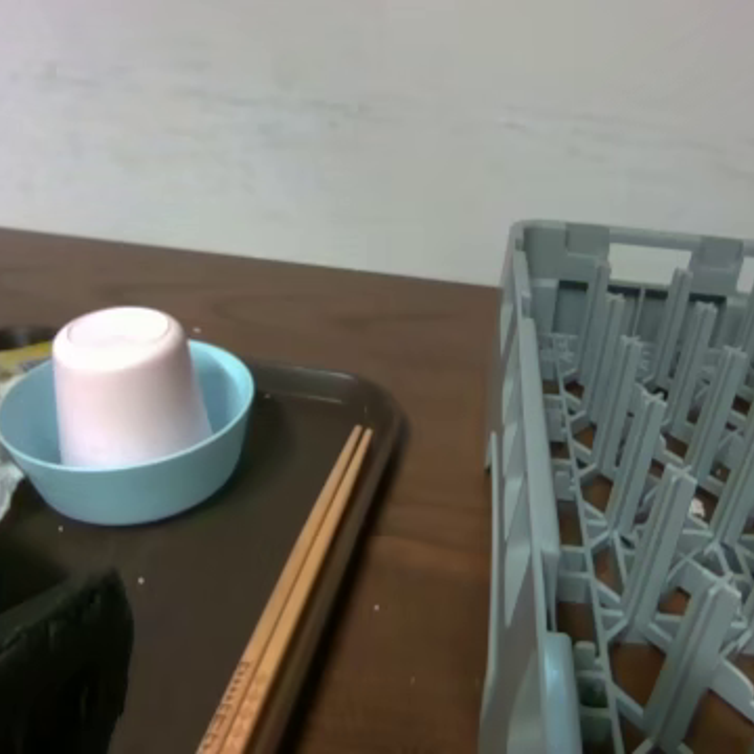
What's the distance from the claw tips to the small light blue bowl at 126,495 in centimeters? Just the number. 26.1
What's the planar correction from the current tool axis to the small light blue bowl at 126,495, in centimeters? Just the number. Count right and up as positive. (-15.0, -10.7)
